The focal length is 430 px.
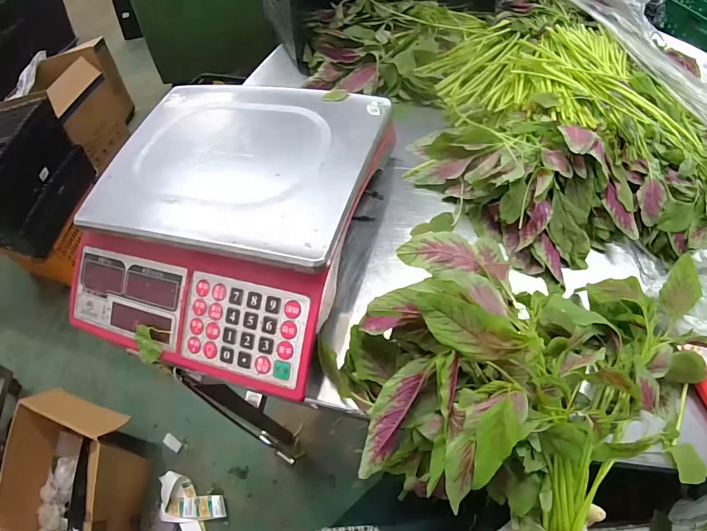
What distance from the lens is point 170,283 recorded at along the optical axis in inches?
14.75

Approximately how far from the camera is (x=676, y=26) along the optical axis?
121.8cm

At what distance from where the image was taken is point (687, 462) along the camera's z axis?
0.285 metres

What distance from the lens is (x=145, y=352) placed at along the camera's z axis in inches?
14.99

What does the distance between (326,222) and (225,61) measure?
1638mm

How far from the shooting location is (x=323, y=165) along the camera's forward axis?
398 mm

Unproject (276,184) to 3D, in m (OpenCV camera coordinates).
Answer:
(-0.074, -0.076, 0.391)

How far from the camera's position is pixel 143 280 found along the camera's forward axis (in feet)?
1.257

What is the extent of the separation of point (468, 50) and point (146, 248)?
20.71 inches

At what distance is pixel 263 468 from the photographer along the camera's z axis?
1.120 m

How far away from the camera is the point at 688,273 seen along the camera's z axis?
351 mm

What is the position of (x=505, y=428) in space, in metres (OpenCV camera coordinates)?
(0.097, 0.107, 0.250)

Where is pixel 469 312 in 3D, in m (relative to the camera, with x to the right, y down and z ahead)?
(0.081, 0.033, 0.289)

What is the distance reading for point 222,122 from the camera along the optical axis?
0.435m
